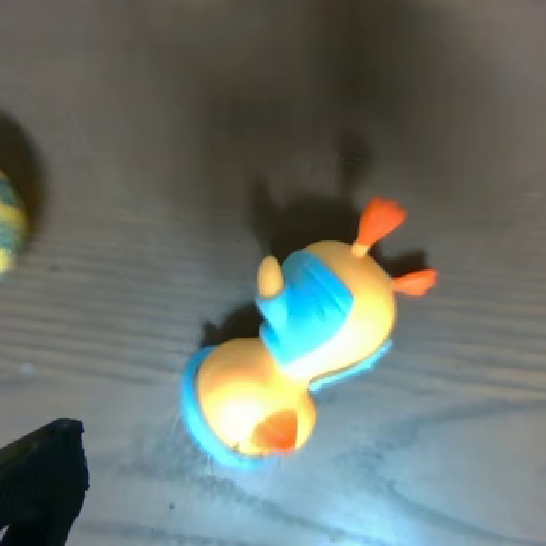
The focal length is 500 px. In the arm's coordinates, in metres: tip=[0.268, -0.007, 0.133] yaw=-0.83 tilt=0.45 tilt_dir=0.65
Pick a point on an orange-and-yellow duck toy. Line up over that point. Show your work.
Orange-and-yellow duck toy: at (254, 379)
Where the gripper would land: (301, 361)
Error right in the picture ≈ -0.018 m
Error up in the picture ≈ -0.006 m
Picture right, in the arm's axes = (cos(yaw), sin(yaw)) = (cos(-0.83), sin(-0.83)) = (0.675, -0.738)
Picture up, in the arm's axes = (-sin(yaw), cos(yaw)) = (0.738, 0.675)
Move = error right × picture right + error up × picture up = -0.018 × (0.675, -0.738) + (-0.006) × (0.738, 0.675) = (-0.017, 0.009) m
Target = tip + move = (0.268, -0.007) + (-0.017, 0.009) = (0.251, 0.002) m
Length of the move = √((-0.017)² + 0.009²) = 0.019 m
Already lined up (within 0.02 m)? 0.019 < 0.02, so yes
